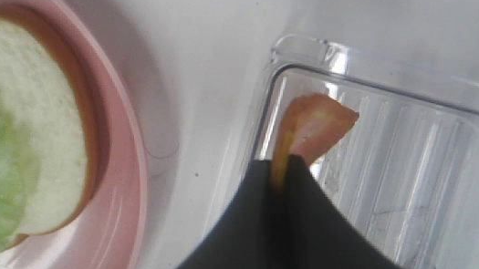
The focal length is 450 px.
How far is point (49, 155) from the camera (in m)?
0.18
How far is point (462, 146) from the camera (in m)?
0.25
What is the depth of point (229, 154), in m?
0.22
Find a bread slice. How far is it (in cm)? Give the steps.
Location: (24, 56)
Edge pixels: (16, 6), (67, 222)
Size in the image = sqrt((67 - 16)**2 + (222 - 6)**2) = 222 px
Physical size ~ 9.1 cm
Depth = focal length * physical size / size in the image = 450 * 9.1 / 222 = 18.4 cm
